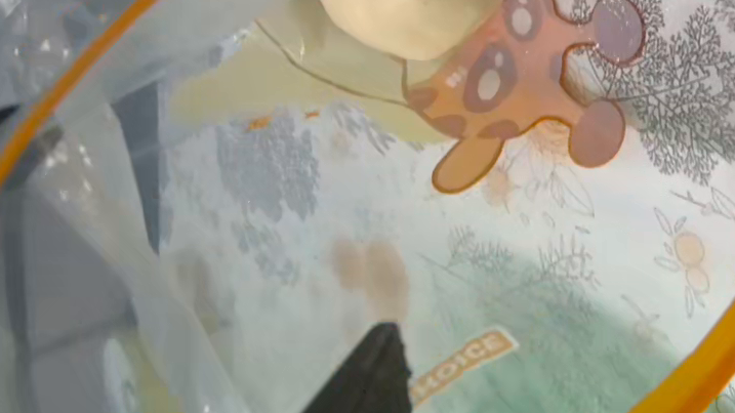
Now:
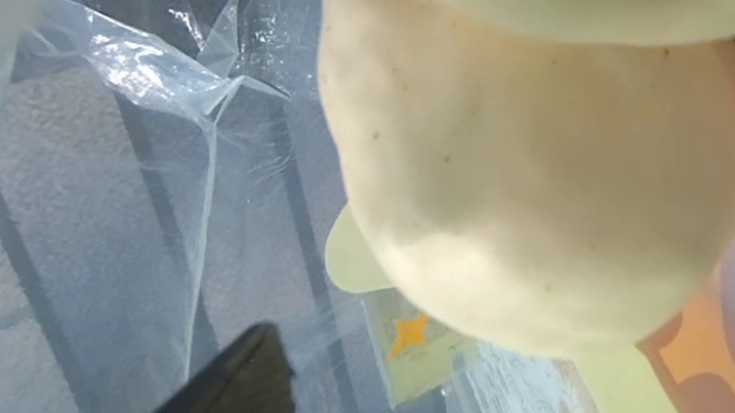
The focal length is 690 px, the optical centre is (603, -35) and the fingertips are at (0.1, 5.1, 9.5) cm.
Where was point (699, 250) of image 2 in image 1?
[481, 7]
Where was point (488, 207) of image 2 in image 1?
out of view
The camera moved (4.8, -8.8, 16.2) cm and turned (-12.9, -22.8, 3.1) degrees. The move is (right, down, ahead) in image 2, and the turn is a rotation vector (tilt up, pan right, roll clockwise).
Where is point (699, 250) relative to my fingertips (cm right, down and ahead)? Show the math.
In image 1: (481, 7)
Lens distortion: small
Corrected for the turn = (481, 7) rotated by (12.9, 22.8, -3.1) degrees = (759, -153)
Parallax in y = -153 − 250 = -403 px
Pixels from centre = -153 − (-35) = -118 px
Depth = (focal length × move down − pixels from centre × move ahead) / parallax = (690 × (-8.8) − (-118) × 16.2) / (-403) = (-6072 − (-1911.6)) / (-403) = -4160.4 / (-403) = 10.3 cm
Right of the camera ≈ 1.4 cm
Down from the camera ≈ 4.0 cm
Offset = (right, down, depth) − fingertips = (1.4, 4.0, 10.3) − (0.1, 5.1, 9.5) = (1.3, -1.1, 0.8) cm
Between the fingers? maybe
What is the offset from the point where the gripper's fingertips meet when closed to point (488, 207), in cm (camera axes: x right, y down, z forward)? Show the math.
In image 1: out of view, so can't triangulate
Depth ≈ 9.5 cm
Right of the camera ≈ -1.6 cm
Down from the camera ≈ 3.1 cm
Offset = (right, down, depth) − fingertips = (-1.6, 3.1, 9.5) − (0.1, 5.1, 9.5) = (-1.7, -2.0, 0.0) cm
Between the fingers? maybe
